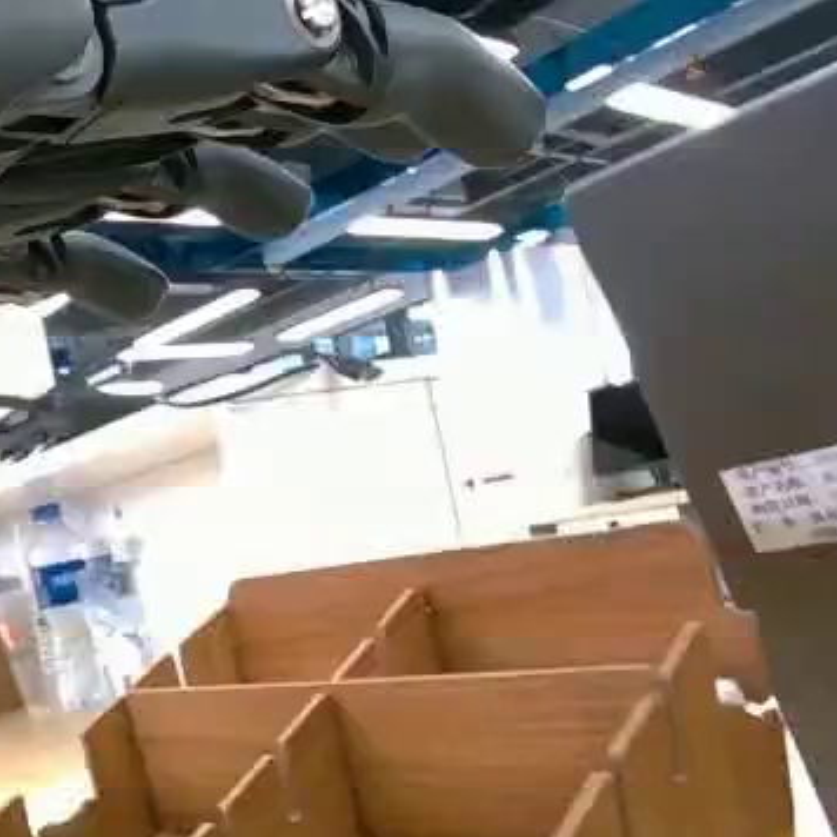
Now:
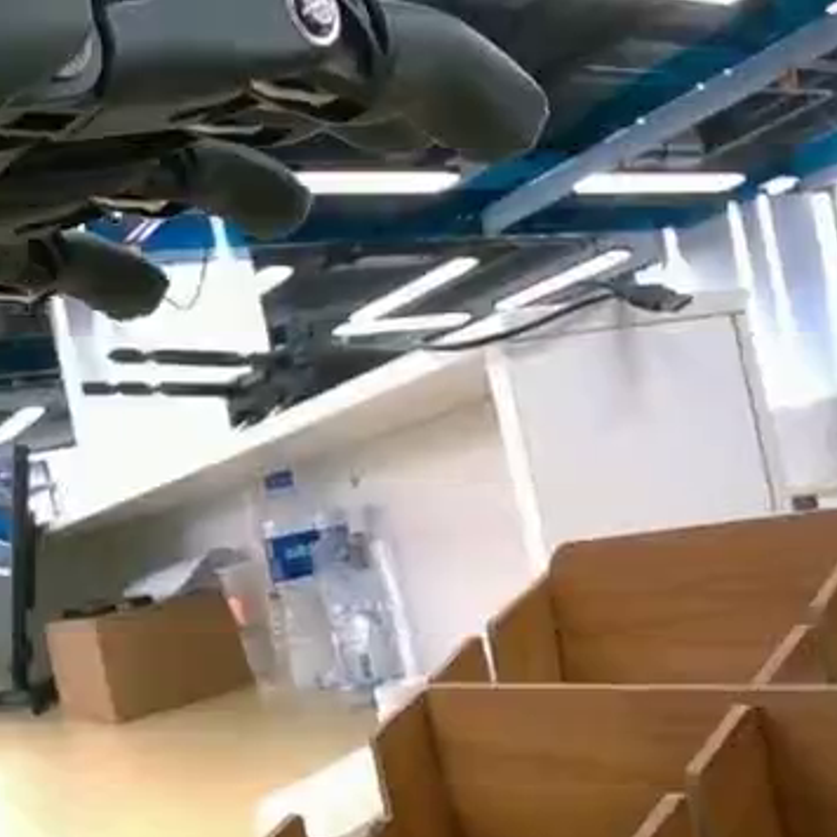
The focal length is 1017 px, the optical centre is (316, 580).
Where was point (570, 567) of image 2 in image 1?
[239, 599]
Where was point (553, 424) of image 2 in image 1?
[273, 472]
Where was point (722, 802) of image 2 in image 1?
[303, 762]
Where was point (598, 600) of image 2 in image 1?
[258, 624]
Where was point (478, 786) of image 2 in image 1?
[165, 768]
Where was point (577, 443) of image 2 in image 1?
[293, 488]
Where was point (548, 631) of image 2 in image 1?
[227, 648]
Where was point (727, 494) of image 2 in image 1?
[421, 531]
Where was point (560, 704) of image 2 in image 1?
[216, 701]
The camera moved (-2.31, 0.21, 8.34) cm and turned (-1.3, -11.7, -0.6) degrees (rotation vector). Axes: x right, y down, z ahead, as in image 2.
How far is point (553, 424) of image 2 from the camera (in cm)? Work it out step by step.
In image 1: (273, 472)
Lens distortion: small
Without the rotation = (273, 472) rotated by (1.3, 11.7, 0.6) degrees = (484, 448)
Parallax in x = 484 − 553 = -69 px
Pixels from centre = 484 − 316 = 168 px
Depth = (focal length × move right − pixels from centre × move ahead) ÷ parallax = (1017 × (-2.31) − 168 × 8.34) ÷ (-69) = (-2349.27 − 1401.12) ÷ (-69) = -3750.39 ÷ (-69) = 54.4 cm
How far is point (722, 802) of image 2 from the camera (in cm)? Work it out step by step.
In image 1: (303, 762)
Lens distortion: small
Without the rotation = (303, 762) rotated by (1.3, 11.7, 0.6) degrees = (511, 742)
Parallax in x = 511 − 722 = -211 px
Pixels from centre = 511 − 316 = 195 px
Depth = (focal length × move right − pixels from centre × move ahead) ÷ parallax = (1017 × (-2.31) − 195 × 8.34) ÷ (-211) = (-2349.27 − 1626.3) ÷ (-211) = -3975.57 ÷ (-211) = 18.8 cm
